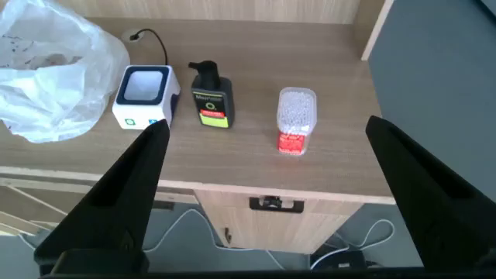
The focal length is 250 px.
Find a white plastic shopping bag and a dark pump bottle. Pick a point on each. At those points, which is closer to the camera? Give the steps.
White plastic shopping bag: pixel (50, 74), depth ≈ 37.5 cm
Dark pump bottle: pixel (209, 101), depth ≈ 41.9 cm
Compare the depths: 37.5 < 41.9
Closer to the camera: white plastic shopping bag
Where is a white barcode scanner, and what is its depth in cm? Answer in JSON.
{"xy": [143, 98], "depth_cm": 45.3}
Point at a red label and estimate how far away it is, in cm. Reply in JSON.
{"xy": [291, 143], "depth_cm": 41.4}
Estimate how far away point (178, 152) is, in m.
0.467
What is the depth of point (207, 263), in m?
1.044
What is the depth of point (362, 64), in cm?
59.6
